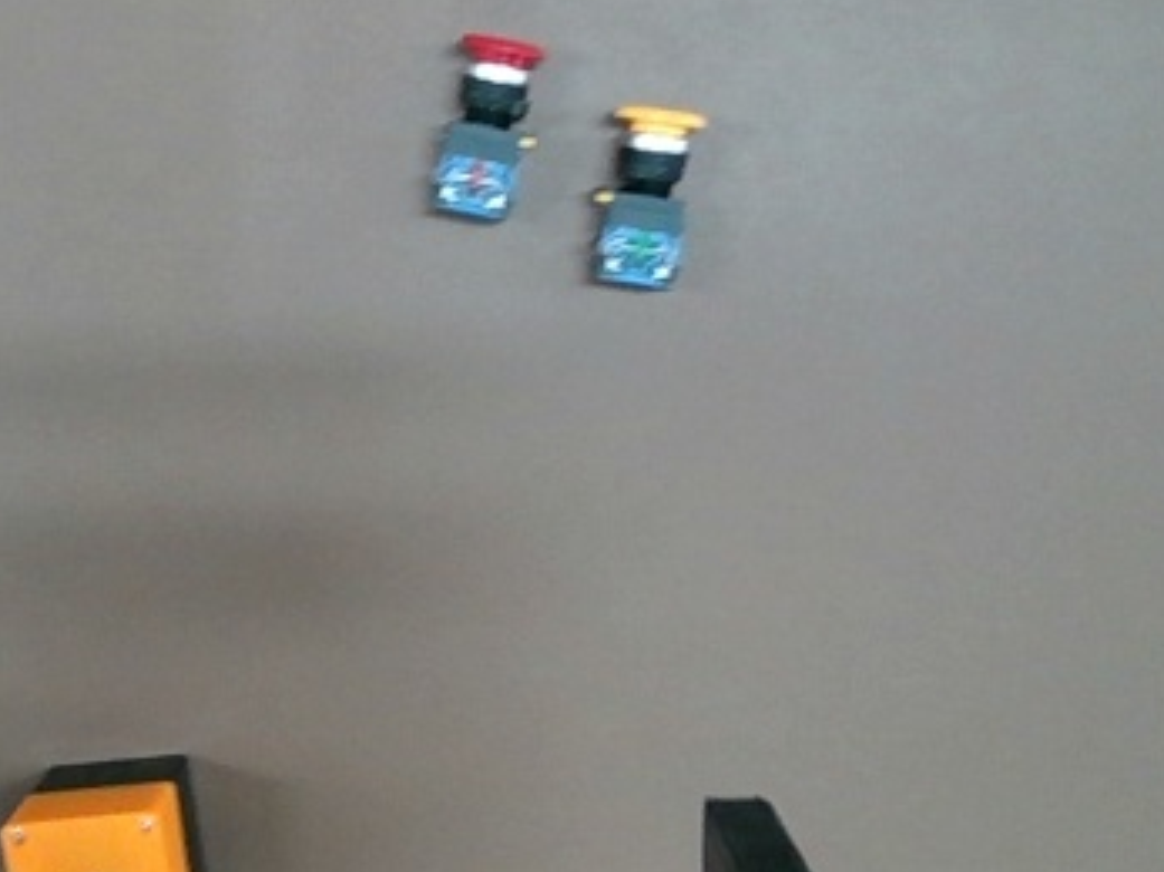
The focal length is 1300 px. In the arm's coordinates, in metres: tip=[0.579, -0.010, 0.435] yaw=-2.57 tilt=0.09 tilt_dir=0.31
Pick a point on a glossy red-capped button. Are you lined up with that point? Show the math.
Glossy red-capped button: at (491, 48)
Where the gripper would land: (460, 395)
Gap right in the image ~ 0.016 m
Gap up in the image ~ 0.153 m
Image right, in the arm's axes = (cos(yaw), sin(yaw)) = (cos(-2.57), sin(-2.57)) = (-0.841, -0.541)
Image up, in the arm's axes = (-sin(yaw), cos(yaw)) = (0.541, -0.841)
Move = gap right * image right + gap up * image up = 0.016 * (-0.841, -0.541) + 0.153 * (0.541, -0.841) = (0.069, -0.137) m
Goal = tip + move = (0.579, -0.010) + (0.069, -0.137) = (0.648, -0.147) m
Distance to move = sqrt(0.069**2 + (-0.137)**2) = 0.153 m
Lined up (within 0.02 m)? 0.153 >= 0.02, so no
